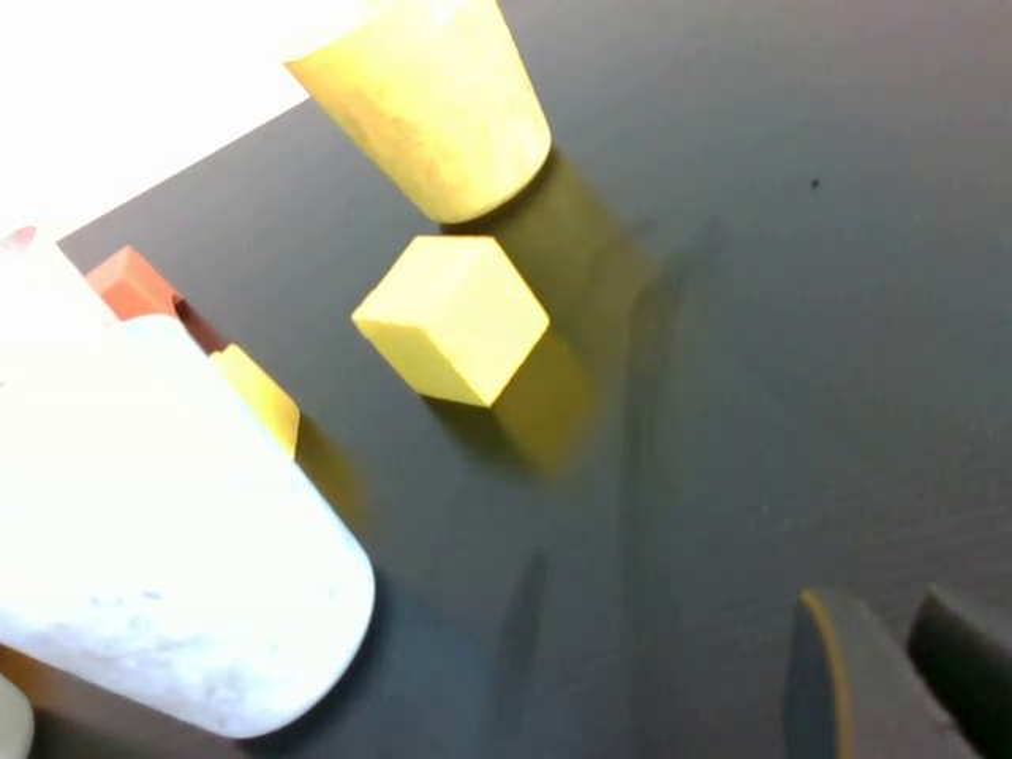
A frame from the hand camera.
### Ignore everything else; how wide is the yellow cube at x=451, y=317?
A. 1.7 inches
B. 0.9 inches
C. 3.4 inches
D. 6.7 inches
A

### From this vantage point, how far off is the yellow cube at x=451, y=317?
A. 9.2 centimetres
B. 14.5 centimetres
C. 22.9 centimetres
C

